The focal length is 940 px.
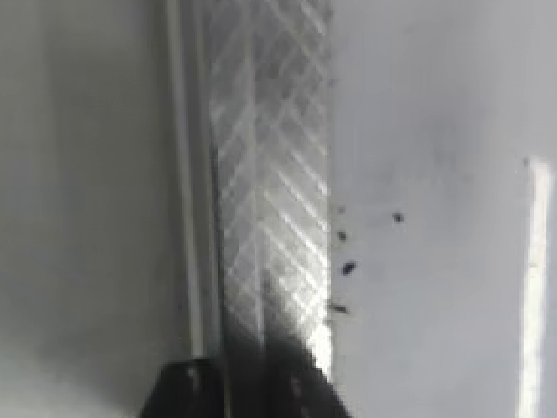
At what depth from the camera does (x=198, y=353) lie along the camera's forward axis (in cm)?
12.1

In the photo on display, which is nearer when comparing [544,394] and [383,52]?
[383,52]

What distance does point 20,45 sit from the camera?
0.336ft

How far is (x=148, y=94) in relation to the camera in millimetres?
110

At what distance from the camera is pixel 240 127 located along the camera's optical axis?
106 millimetres

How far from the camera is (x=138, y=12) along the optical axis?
10.6 cm

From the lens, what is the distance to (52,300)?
0.11 meters

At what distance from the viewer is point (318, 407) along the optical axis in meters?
0.10

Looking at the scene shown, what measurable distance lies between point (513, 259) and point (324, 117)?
0.04 meters

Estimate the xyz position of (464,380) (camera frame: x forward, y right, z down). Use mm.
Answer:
(137, 26, 24)

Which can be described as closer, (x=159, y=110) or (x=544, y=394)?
(x=159, y=110)

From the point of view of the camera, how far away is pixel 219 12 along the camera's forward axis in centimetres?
10.1

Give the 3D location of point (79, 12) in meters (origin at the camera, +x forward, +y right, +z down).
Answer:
(0.104, -0.022, -0.022)

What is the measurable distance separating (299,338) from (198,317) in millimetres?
13

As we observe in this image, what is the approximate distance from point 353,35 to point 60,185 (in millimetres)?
39

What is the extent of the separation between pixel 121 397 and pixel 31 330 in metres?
0.02

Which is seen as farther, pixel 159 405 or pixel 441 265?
pixel 441 265

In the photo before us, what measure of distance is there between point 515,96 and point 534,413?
1.95 inches

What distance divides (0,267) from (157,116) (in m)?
0.03

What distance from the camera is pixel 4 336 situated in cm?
11.4

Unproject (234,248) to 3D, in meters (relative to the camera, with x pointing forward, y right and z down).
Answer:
(0.110, -0.005, 0.005)
